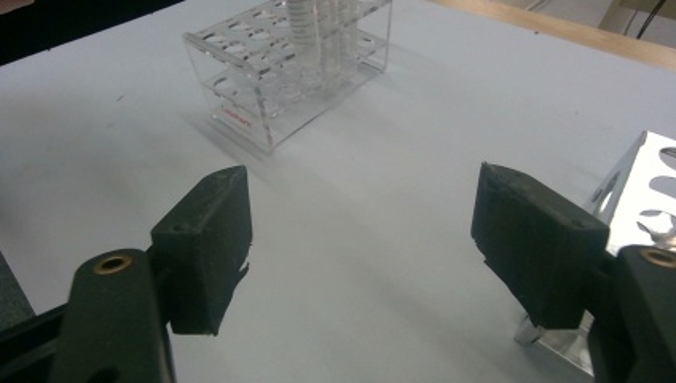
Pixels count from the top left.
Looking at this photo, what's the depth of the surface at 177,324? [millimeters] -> 72 millimeters
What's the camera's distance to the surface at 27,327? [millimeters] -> 61 millimeters
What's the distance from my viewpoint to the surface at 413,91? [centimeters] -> 32.2 centimeters
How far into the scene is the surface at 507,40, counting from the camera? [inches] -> 14.8 inches
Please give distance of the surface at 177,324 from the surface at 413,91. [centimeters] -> 29.6 centimeters
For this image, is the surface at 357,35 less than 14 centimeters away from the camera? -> No
